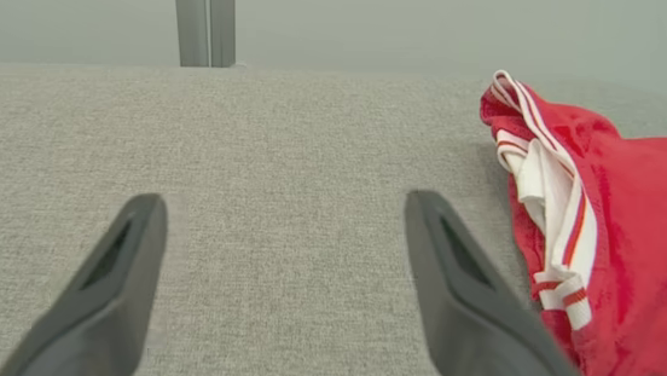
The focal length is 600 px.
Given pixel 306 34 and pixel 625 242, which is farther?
pixel 306 34

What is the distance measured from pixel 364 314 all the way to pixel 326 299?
0.67 inches

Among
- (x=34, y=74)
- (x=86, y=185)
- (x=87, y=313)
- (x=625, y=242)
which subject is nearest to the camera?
(x=87, y=313)

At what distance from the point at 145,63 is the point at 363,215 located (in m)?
0.545

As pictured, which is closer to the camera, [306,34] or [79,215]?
[79,215]

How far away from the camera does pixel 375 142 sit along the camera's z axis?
1.204 ft

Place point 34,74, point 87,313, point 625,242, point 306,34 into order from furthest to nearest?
point 306,34
point 34,74
point 625,242
point 87,313

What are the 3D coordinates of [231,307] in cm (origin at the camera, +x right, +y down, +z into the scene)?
(-4.2, 4.9, 24.5)

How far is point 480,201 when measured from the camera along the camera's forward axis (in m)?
0.326

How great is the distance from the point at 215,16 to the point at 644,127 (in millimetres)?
498

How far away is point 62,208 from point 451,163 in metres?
0.215

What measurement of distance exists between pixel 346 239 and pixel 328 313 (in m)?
0.047

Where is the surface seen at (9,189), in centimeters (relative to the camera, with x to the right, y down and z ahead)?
(-16.7, 0.1, 29.0)

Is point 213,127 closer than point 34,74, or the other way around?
point 213,127

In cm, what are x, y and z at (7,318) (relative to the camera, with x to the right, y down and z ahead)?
(-13.0, 5.3, 22.6)

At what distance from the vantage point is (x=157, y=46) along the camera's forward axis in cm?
73.9

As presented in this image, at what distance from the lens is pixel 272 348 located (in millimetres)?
232

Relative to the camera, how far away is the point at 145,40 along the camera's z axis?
73.4cm

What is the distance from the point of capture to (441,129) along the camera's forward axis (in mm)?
392

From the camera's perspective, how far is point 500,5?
0.753 meters

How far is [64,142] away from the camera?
33.1 centimetres

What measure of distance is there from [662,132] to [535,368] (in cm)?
41.1

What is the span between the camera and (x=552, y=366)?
0.076m
